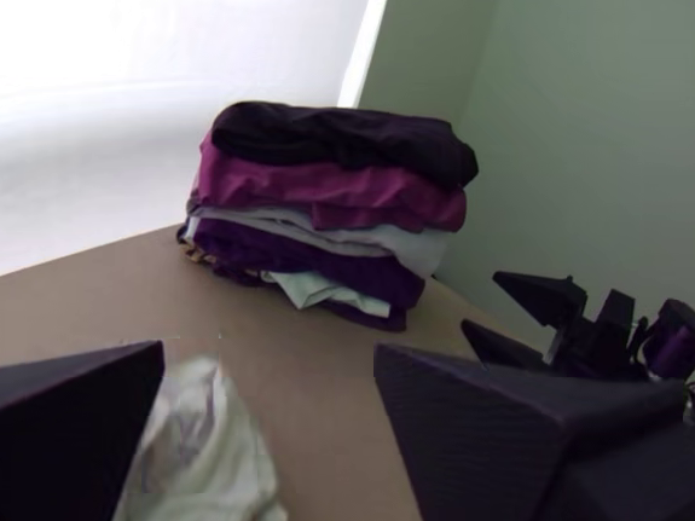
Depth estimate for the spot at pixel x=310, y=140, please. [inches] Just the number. 18.0
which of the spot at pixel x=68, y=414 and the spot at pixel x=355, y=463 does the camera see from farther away spot at pixel x=355, y=463
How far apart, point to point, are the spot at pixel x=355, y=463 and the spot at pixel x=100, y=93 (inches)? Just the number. 21.8
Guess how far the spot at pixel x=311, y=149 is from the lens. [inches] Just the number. 18.0
